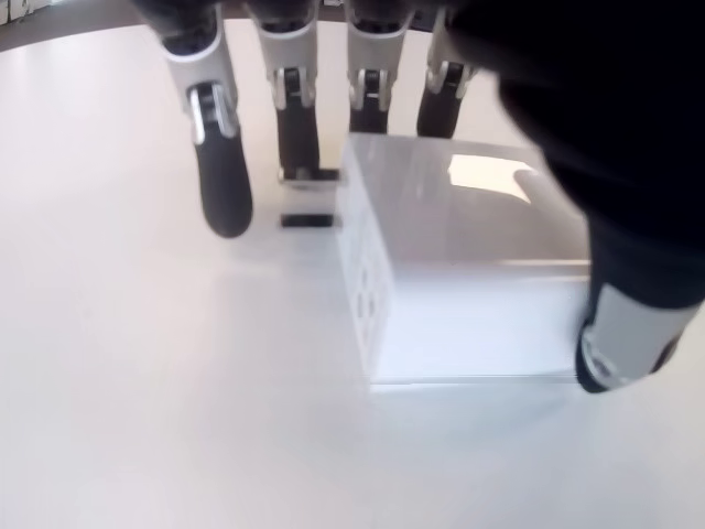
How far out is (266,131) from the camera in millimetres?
164

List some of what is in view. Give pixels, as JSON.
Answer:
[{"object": "charger", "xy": [463, 265]}]

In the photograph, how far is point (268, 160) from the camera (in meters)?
0.147
